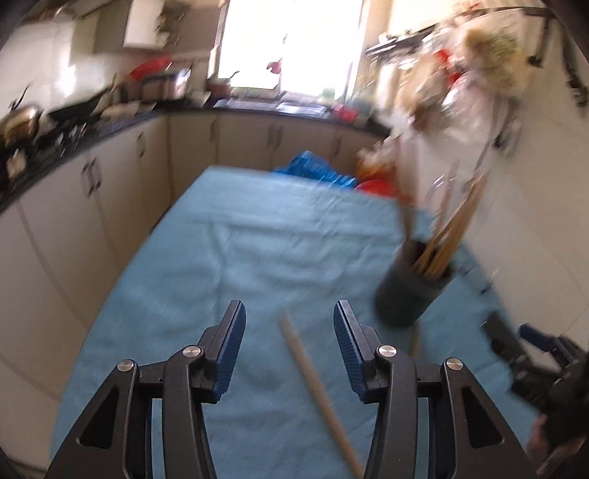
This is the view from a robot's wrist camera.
Say the depth of the blue-clothed desk at (231, 259). (Unit: cm) Just the number. 32.7
how far away is the surface at (301, 319) from the camera in this shot
(Unit: cm) Just the number. 26.8
what's the real distance the blue-clothed desk at (231, 259) to the surface at (115, 132)
(Unit: cm) Just the number. 98.7
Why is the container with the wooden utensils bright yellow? It isn't yellow; it's dark grey or black.
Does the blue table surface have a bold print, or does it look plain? It looks mostly plain blue.
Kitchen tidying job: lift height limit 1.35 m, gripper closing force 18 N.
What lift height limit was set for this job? The lift height limit is 1.35 m.
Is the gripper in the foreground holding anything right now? No, its black fingers are open and nothing is gripped between them.
